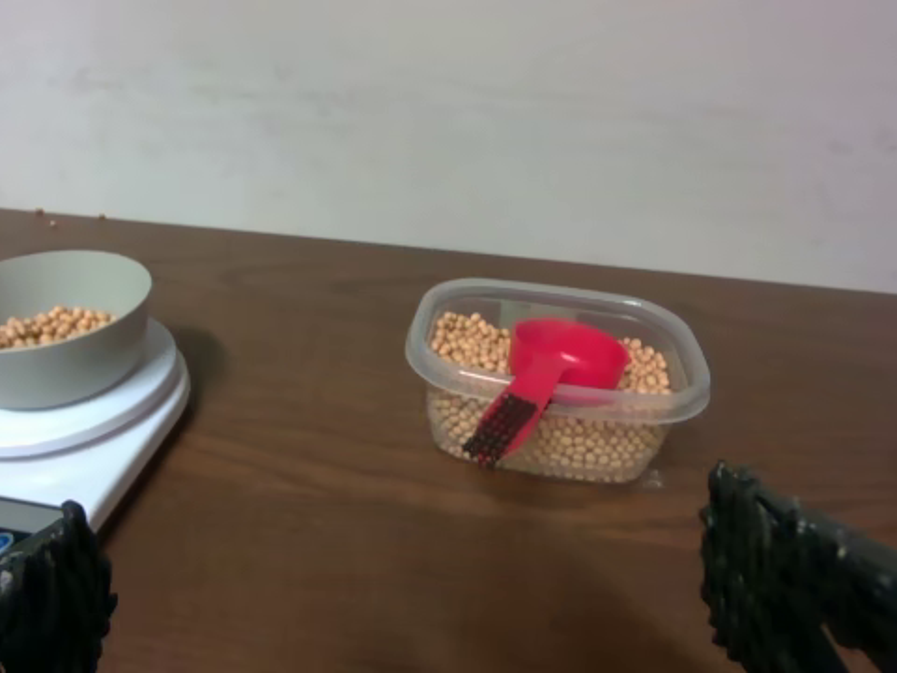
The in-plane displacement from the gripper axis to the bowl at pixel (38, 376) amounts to 0.174 m left and 0.074 m down.
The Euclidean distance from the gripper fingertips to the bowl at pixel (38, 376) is 0.270 m.
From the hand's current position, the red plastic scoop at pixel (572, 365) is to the right.
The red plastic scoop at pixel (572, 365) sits 0.329 m from the camera.
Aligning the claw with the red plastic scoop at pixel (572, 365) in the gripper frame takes 0.101 m right and 0.081 m down.
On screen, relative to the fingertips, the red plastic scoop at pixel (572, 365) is higher.
